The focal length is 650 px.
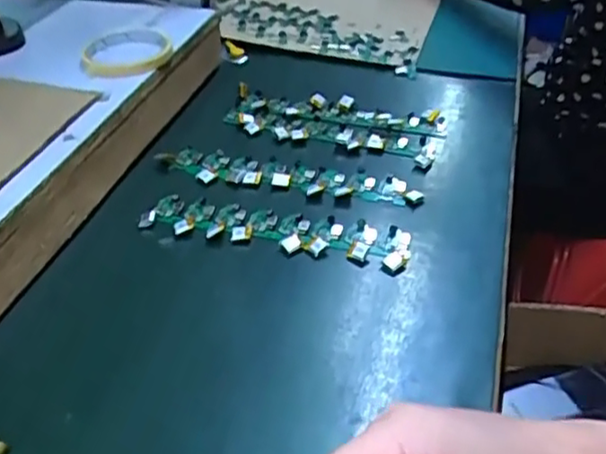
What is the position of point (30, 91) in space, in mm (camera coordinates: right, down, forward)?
(-255, -127, 610)

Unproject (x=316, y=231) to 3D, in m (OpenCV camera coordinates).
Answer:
(0.011, 0.004, 0.544)

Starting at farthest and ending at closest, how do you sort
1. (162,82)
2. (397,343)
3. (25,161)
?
(162,82)
(25,161)
(397,343)

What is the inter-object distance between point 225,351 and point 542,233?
2.578ft

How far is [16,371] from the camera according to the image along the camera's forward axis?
0.438m

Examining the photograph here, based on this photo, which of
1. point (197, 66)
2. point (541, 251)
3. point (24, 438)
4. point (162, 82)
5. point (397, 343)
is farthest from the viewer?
point (541, 251)

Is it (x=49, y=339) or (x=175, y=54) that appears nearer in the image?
(x=49, y=339)

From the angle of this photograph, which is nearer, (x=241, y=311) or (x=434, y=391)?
(x=434, y=391)

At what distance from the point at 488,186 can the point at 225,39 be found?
421 mm

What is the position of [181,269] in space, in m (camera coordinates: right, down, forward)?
(-0.095, 0.033, 0.510)

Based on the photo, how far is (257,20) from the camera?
89.0 centimetres

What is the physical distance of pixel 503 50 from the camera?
873 millimetres

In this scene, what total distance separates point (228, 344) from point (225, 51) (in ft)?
1.587

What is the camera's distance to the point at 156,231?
55.3cm

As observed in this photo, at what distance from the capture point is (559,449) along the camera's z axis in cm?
23.6

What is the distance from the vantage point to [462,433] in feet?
0.782

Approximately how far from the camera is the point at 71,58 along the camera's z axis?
0.655 meters

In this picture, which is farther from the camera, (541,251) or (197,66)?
(541,251)

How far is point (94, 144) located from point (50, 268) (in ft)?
0.367

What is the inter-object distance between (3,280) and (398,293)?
28.8 cm

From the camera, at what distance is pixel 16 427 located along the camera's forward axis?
40.3 cm

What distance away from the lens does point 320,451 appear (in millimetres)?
386

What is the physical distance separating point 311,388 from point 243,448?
0.060 m
